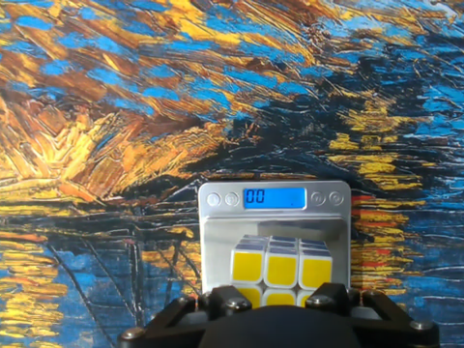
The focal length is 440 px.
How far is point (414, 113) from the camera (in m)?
0.299
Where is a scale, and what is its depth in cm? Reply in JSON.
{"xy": [299, 209], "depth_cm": 30.2}
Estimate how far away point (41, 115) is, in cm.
30.5
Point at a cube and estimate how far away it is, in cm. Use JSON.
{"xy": [318, 272], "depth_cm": 20.0}
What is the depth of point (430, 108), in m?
0.299
